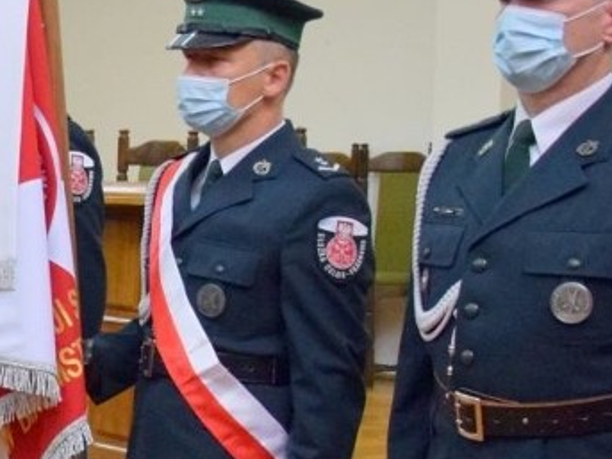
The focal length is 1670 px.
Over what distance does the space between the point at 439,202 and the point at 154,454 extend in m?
0.65

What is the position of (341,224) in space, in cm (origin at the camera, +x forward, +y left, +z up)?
(252, -5, 1)

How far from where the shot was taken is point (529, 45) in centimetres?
208

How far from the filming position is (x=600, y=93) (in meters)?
2.13

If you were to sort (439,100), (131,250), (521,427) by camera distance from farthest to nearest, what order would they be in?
(439,100)
(131,250)
(521,427)

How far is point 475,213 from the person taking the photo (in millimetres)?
2180

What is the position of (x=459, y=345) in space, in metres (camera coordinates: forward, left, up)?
(2.13, -0.19, -0.15)

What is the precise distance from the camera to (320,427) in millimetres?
2445

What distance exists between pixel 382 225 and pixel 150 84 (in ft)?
6.84

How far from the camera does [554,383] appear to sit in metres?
2.05

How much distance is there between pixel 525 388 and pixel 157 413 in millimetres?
724

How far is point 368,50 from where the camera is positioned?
784 centimetres

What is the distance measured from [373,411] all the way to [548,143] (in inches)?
170

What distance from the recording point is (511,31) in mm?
2090

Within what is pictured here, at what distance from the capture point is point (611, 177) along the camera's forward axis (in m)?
2.06

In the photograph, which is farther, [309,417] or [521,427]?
[309,417]

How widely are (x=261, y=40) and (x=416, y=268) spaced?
0.52 meters

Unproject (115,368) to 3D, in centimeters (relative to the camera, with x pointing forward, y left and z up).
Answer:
(277, 32, -23)

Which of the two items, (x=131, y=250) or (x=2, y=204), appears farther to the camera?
(x=131, y=250)

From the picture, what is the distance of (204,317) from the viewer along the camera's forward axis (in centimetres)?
256

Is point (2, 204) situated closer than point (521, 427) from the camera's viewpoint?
No

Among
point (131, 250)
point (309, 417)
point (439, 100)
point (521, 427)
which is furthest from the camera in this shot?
point (439, 100)

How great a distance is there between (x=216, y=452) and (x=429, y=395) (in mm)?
402
